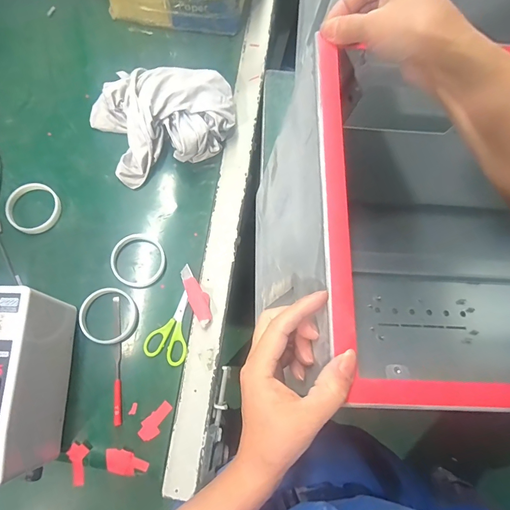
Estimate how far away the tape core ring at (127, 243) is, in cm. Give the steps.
Edge pixels: (109, 262), (166, 262)
Physical size across the line of sight ≈ 8.9 cm
Size in pixels = 166 - 109 = 57 px
Focal length ≈ 350 px
Distance from the camera = focal length * physical size / size in pixels = 350 * 8.9 / 57 = 54.6 cm
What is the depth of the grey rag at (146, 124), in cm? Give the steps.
Edge pixels: (89, 122), (236, 122)
Physical size across the line of sight ≈ 24.8 cm
Size in pixels = 236 - 89 = 147 px
Distance from the camera = focal length * physical size / size in pixels = 350 * 24.8 / 147 = 59.0 cm
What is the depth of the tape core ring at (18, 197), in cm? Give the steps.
Edge pixels: (4, 208), (62, 208)
Physical size across the line of sight ≈ 9.5 cm
Size in pixels = 62 - 4 = 58 px
Distance from the camera = focal length * physical size / size in pixels = 350 * 9.5 / 58 = 57.3 cm
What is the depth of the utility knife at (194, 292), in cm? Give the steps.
Edge pixels: (184, 265), (209, 323)
Physical size across the line of sight ≈ 9.7 cm
Size in pixels = sqrt((209 - 184)^2 + (323 - 265)^2) = 63 px
Distance from the camera = focal length * physical size / size in pixels = 350 * 9.7 / 63 = 53.9 cm
